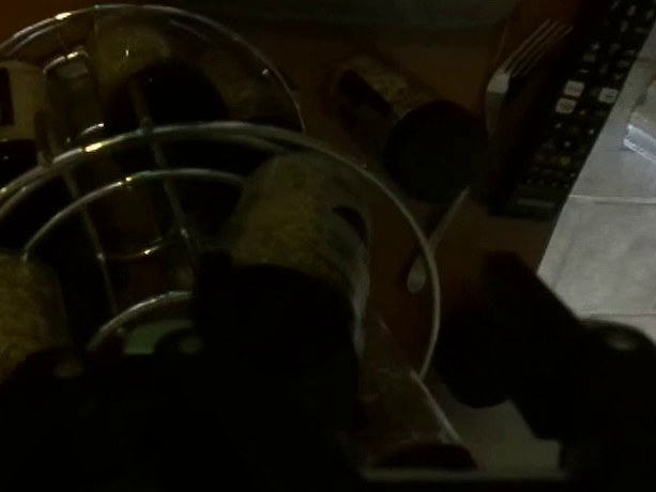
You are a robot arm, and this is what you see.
Query: Out of the loose jar located at (x=411, y=127) and the fork located at (x=518, y=68), which is closer in? Format: JSON
Result: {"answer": "loose jar"}
Query: What's the camera's distance to the remote located at (x=599, y=68)? Answer in m. Format: JSON
Result: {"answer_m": 0.431}
Query: Tell me the distance between the camera and the point at (x=544, y=477). Answer in m. Format: JSON
Result: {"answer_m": 0.104}
Query: Which is closer: the point at (x=509, y=105), the point at (x=634, y=300)? Format: JSON
Result: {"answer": "point at (x=509, y=105)"}
Query: Camera distance of the point at (x=560, y=26)? Answer in m. Format: JSON
Result: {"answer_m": 0.420}
Query: Depth of the point at (x=173, y=8) from the viewer? Answer in m. Format: JSON
Result: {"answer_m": 0.347}
